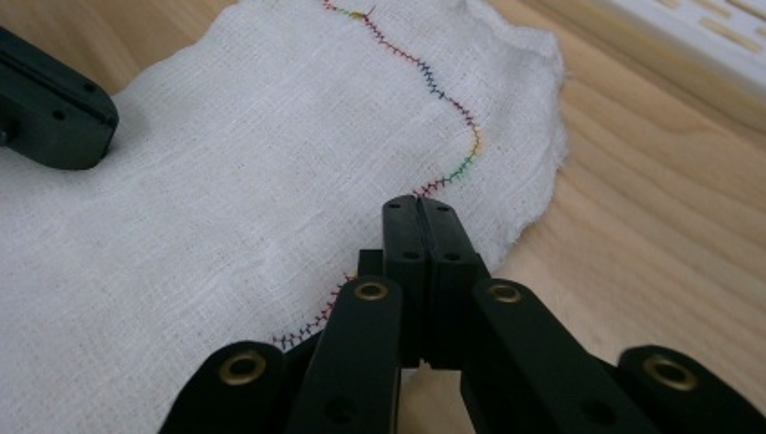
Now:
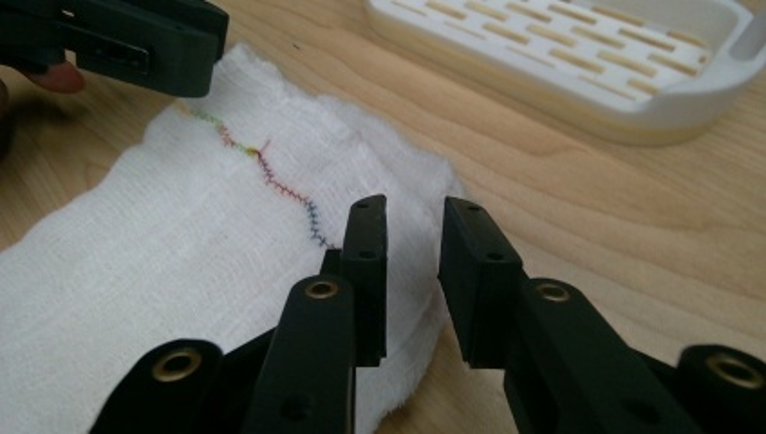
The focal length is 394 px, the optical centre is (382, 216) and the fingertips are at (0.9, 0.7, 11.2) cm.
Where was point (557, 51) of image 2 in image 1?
[709, 21]
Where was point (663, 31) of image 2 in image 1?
out of view
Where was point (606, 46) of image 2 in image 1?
[763, 23]
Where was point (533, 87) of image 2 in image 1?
[678, 57]
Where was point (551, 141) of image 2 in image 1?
[687, 120]
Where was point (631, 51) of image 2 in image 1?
out of view
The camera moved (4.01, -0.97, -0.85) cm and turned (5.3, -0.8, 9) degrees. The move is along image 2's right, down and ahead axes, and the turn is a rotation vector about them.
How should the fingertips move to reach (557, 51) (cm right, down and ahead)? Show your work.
Same point in image 1: (709, 21)
Lens distortion: small
Corrected for the turn = (709, 21) rotated by (-5.3, 0.8, -9) degrees = (672, 16)
Disparity in x = 672 - 557 = 115 px
Pixels from centre = 672 - 382 = 290 px
Depth = (focal length · move right - pixels from centre · move ahead) / disparity = (394 · 4.01 - 290 · (-0.85)) / 115 = (1579.94 - (-246.5)) / 115 = 1826.44 / 115 = 15.9 cm
Right of the camera = (x - centre x) · depth / focal length = (557 - 382) · 15.9 / 394 = 7.1 cm
Down from the camera = (y - centre y) · depth / focal length = (51 - 216) · 15.9 / 394 = -6.7 cm
Offset = (right, down, depth) - fingertips = (7.1, -6.7, 15.9) - (0.9, 0.7, 11.2) = (6.2, -7.4, 4.7) cm
Between the fingers? no
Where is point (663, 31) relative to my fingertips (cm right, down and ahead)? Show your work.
Same point in image 1: out of view, so can't triangulate
Estimated depth ≈ 15.7 cm
Right of the camera ≈ 11.3 cm
Down from the camera ≈ -7.5 cm
Offset = (right, down, depth) - fingertips = (11.3, -7.5, 15.7) - (0.9, 0.7, 11.2) = (10.4, -8.2, 4.5) cm
Between the fingers? no
